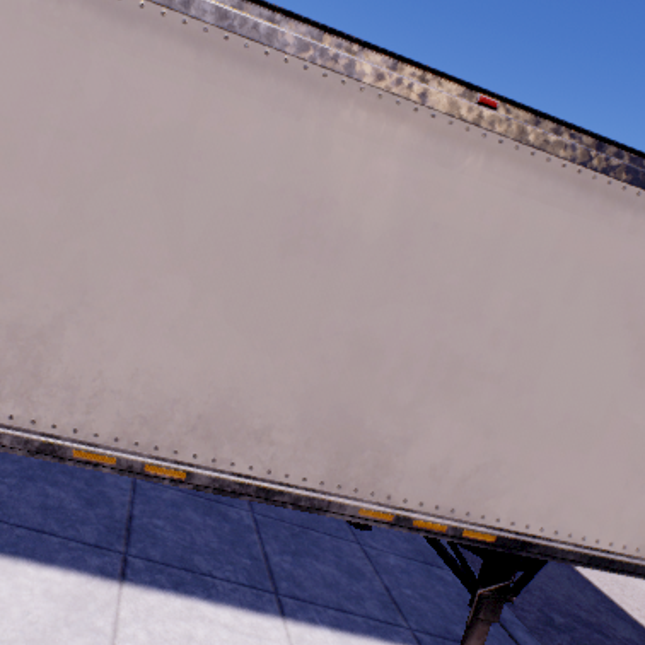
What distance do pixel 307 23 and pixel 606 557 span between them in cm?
420

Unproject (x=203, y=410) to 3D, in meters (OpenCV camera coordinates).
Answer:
(-0.73, 0.52, 3.29)

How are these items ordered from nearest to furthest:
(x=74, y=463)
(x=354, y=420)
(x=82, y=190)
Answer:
(x=82, y=190) < (x=74, y=463) < (x=354, y=420)

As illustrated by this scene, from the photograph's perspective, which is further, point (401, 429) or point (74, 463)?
point (401, 429)

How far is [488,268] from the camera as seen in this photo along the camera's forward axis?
144 inches

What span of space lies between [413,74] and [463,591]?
5203mm

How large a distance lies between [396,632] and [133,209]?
4.01 metres

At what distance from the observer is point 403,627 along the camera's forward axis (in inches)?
192

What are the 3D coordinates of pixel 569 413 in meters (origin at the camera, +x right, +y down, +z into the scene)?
(1.67, 0.61, 4.03)

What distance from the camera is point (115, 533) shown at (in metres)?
4.26

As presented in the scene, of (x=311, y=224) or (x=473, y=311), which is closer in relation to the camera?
(x=311, y=224)

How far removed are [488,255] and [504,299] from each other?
0.32 metres

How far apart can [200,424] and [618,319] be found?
2919 millimetres

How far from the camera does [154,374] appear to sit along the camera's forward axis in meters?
3.16

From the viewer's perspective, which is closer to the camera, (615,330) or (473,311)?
(473,311)

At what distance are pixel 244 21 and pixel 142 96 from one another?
71cm

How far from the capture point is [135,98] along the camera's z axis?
2.85 metres

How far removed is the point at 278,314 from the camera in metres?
3.31

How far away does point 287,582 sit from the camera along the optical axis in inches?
186

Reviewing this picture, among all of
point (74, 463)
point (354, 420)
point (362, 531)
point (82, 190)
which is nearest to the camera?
point (82, 190)

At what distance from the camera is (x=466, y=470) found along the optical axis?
3.88 meters

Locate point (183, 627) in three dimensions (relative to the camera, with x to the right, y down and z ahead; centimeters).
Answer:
(-93, 199, 364)

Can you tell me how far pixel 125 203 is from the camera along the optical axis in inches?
116
